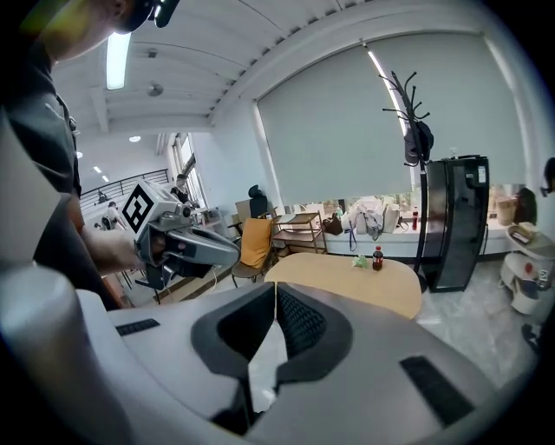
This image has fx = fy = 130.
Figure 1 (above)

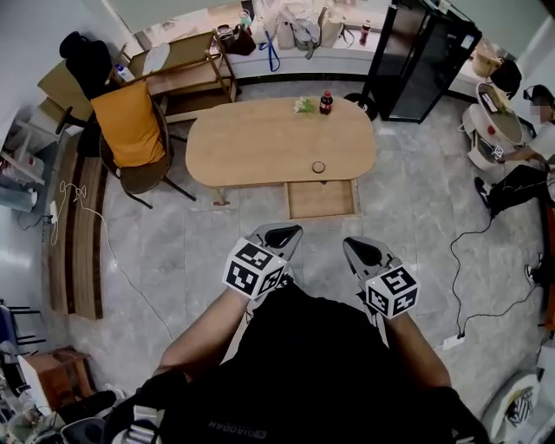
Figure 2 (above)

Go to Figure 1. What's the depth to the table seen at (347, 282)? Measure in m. Approximately 0.68 m.
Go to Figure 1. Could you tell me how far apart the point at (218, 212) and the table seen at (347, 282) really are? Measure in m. Approximately 2.61 m.
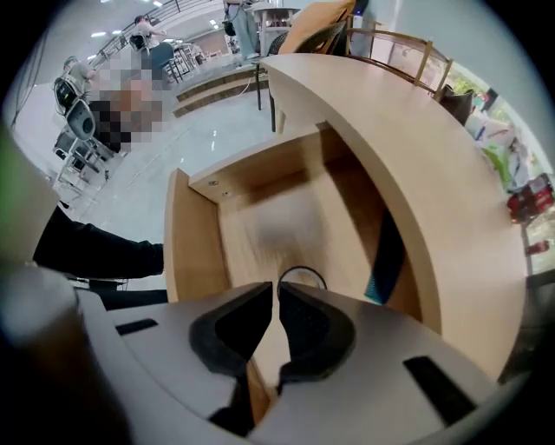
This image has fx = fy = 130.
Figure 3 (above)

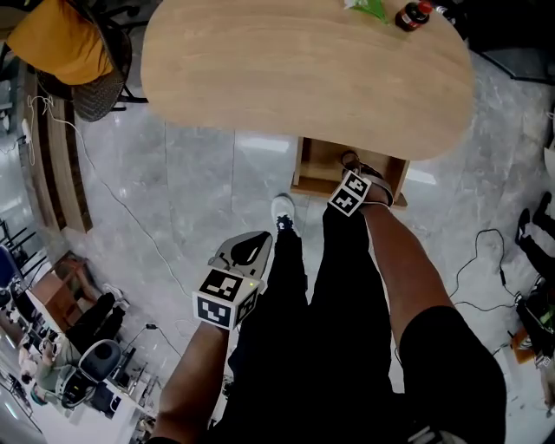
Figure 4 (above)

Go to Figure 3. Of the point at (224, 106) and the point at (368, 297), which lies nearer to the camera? The point at (368, 297).
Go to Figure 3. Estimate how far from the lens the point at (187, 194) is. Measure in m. Approximately 0.15 m.
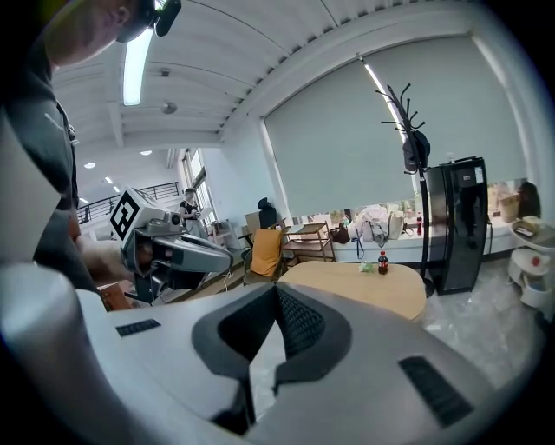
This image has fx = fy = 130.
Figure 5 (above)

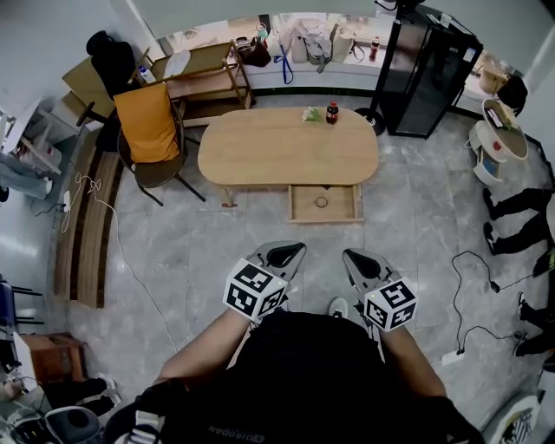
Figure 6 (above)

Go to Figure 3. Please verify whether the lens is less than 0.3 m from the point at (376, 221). Yes.
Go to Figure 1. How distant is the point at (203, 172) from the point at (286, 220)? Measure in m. Approximately 2.75 m.
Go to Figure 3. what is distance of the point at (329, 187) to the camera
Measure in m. Approximately 0.18 m.
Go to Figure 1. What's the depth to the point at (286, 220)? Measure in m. Approximately 1.57 m.
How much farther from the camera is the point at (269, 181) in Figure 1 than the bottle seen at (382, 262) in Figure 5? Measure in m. 1.28 m.
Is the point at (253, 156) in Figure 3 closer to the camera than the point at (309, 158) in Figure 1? Yes.
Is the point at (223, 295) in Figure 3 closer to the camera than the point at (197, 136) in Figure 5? Yes.
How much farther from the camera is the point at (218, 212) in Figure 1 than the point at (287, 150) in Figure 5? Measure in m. 0.73 m.
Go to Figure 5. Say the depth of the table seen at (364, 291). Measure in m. Approximately 0.63 m.
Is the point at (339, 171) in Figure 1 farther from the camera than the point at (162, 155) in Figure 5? No.
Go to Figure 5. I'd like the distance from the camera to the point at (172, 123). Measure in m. Approximately 1.60 m.
